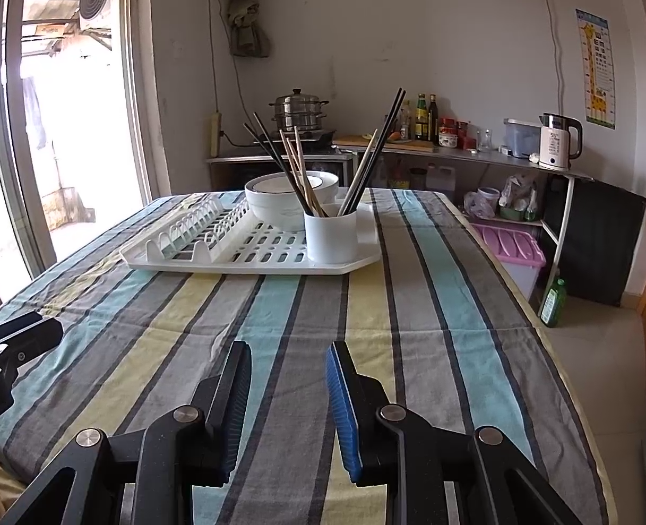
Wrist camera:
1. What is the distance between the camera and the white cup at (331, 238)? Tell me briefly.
Approximately 39.4 centimeters.
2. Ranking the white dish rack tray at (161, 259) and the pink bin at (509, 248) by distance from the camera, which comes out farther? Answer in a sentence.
The pink bin is the farther one.
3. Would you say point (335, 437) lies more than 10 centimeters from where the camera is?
yes
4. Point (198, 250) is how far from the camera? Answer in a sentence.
The depth is 41.7 centimeters.
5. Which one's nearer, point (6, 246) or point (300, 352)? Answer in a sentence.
Point (300, 352) is nearer.
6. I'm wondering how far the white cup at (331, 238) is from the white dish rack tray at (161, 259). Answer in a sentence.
They're about 24.4 centimeters apart.
